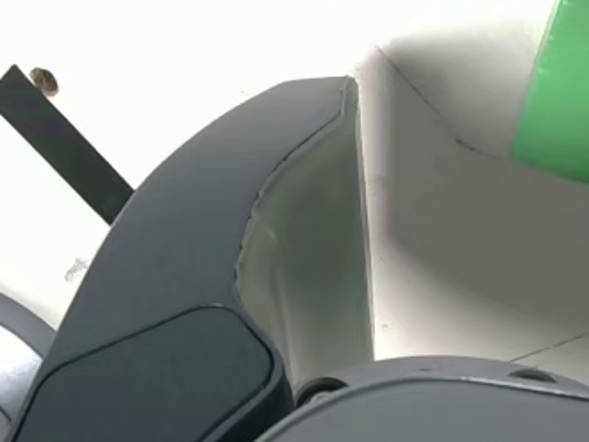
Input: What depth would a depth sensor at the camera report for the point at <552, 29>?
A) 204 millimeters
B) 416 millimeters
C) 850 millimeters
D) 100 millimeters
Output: D
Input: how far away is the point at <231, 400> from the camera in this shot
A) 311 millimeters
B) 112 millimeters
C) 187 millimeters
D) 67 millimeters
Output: D
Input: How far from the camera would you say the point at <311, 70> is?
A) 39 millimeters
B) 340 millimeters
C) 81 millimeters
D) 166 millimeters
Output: D
